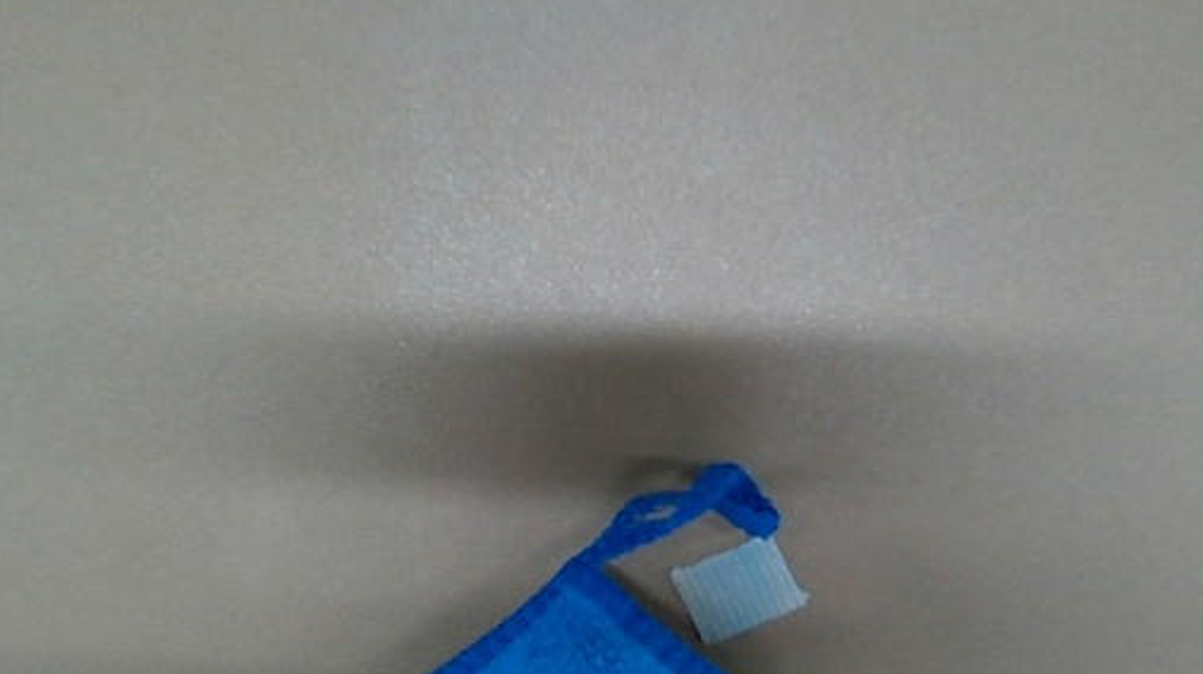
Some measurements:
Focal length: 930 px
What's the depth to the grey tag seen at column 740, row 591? 18.6cm.
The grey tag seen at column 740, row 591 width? 2.2cm.
